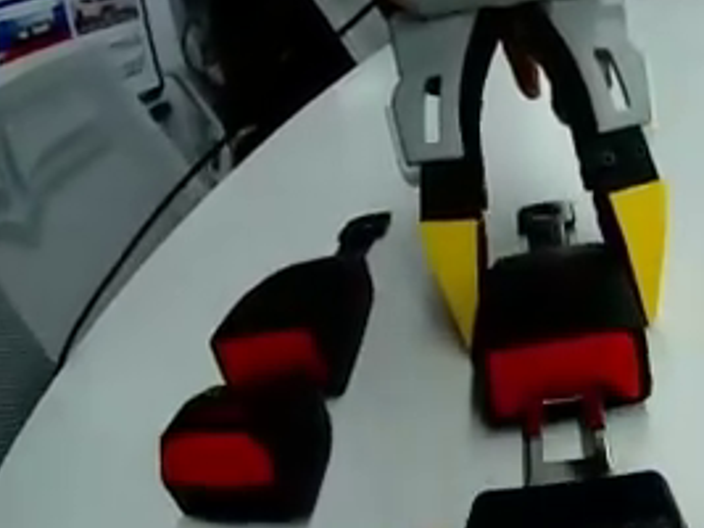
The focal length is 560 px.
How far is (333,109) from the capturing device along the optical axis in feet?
2.438

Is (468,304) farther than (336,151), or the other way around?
(336,151)

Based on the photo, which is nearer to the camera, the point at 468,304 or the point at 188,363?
the point at 468,304

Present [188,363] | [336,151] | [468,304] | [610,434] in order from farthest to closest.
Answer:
[336,151] → [188,363] → [468,304] → [610,434]

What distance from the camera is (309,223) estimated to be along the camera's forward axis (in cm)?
37.8

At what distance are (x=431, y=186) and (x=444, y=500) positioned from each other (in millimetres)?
106

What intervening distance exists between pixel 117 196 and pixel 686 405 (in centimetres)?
46.6

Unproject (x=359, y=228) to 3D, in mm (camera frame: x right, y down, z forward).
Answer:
(4, -20, 325)

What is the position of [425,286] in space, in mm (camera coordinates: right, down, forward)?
(34, 10, 253)

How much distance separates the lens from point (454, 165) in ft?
0.632

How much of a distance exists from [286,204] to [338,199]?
5.3 centimetres

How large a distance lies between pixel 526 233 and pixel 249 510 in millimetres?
179

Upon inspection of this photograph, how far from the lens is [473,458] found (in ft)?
0.511

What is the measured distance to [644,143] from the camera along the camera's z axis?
171mm

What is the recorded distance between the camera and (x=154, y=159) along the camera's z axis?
20.39 inches

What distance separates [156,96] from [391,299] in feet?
7.487

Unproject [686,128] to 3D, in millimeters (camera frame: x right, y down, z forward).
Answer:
(227, -101, 332)

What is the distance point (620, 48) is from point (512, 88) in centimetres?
41.9

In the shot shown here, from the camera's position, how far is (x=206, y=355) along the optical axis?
0.271 m

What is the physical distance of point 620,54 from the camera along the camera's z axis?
0.565 ft

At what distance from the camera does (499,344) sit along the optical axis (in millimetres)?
152

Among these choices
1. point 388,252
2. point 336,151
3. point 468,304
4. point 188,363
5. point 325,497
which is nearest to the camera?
point 325,497

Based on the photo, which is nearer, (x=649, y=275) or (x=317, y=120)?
(x=649, y=275)
